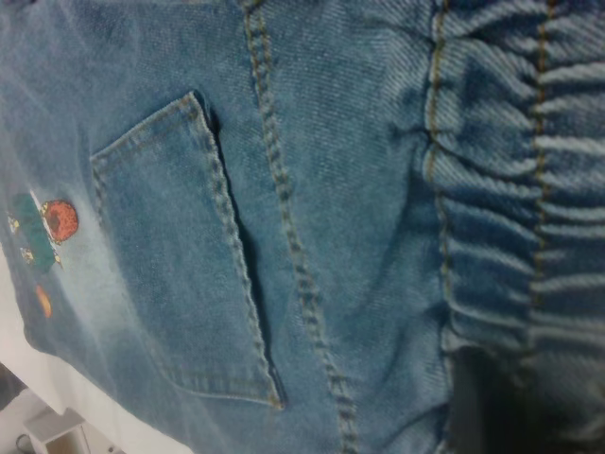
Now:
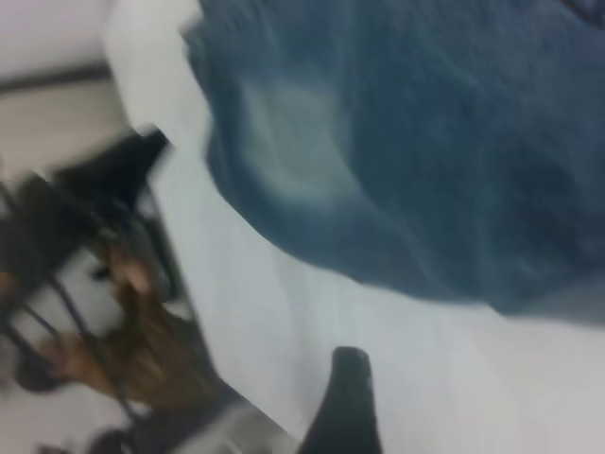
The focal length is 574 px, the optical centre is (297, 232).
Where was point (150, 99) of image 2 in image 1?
out of view
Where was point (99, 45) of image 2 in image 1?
out of view
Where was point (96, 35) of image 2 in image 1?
out of view
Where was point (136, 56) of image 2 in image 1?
out of view
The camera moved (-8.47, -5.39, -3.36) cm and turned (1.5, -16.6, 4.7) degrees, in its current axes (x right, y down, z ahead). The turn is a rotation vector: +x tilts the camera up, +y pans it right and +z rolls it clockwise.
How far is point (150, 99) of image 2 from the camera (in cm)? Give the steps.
In image 1: out of view, so can't triangulate
Depth ≈ 76.5 cm
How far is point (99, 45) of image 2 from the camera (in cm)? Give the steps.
In image 1: out of view, so can't triangulate
Depth ≈ 89.6 cm
